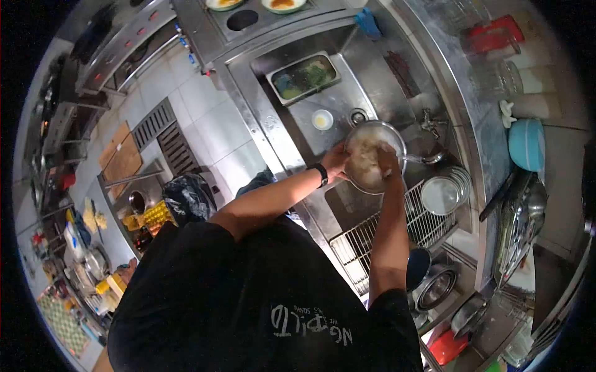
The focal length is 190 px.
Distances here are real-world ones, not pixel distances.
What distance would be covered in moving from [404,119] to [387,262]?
60.0 cm

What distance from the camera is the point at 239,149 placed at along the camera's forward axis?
1262 mm

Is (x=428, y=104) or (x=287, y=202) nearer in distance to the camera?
(x=287, y=202)

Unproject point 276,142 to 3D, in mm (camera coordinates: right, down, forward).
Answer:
(-89, -145, 599)

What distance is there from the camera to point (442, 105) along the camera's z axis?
1.725 ft

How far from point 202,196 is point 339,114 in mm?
871

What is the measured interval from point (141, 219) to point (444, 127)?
1938 mm

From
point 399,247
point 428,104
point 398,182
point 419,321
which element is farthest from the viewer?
point 419,321

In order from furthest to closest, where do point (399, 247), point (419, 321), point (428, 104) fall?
point (419, 321) → point (428, 104) → point (399, 247)

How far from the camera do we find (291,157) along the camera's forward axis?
2.006ft

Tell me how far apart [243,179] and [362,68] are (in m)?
1.00

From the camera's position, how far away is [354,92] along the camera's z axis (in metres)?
0.88

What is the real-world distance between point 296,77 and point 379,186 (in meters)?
0.61

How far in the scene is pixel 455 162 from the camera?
687 mm

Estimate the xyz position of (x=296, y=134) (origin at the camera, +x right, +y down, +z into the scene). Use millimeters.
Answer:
(-39, -247, 879)

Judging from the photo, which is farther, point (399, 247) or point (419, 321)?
point (419, 321)

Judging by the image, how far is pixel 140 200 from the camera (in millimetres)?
1034

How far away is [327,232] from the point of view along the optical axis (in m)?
0.67

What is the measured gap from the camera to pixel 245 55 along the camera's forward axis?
52.2 cm

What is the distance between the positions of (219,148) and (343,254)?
43.63 inches

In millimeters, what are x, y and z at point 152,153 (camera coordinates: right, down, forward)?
(-1660, -368, 1576)

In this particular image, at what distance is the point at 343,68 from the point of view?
0.84 metres
